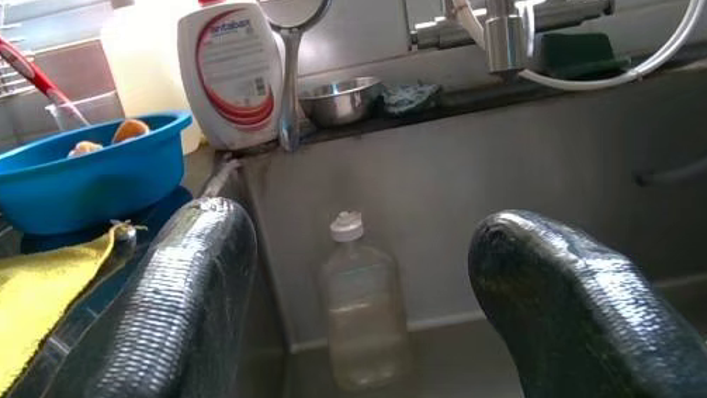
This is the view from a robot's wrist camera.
In actual dimensions, is the bottle or the steel bowl near (335, 104) shorter in length?
Answer: steel bowl
In the image, going from the bottle to the steel bowl near (335, 104), is the direction up or down?
Answer: up
